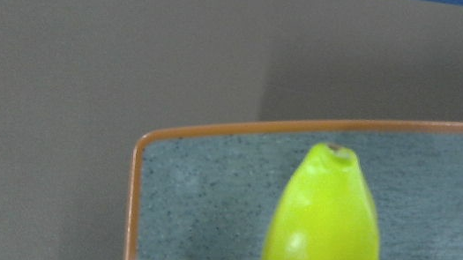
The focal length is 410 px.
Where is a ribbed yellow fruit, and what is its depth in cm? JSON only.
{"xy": [322, 242], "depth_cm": 12.4}
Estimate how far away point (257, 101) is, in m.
0.21
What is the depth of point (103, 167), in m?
0.21
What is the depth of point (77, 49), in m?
0.21
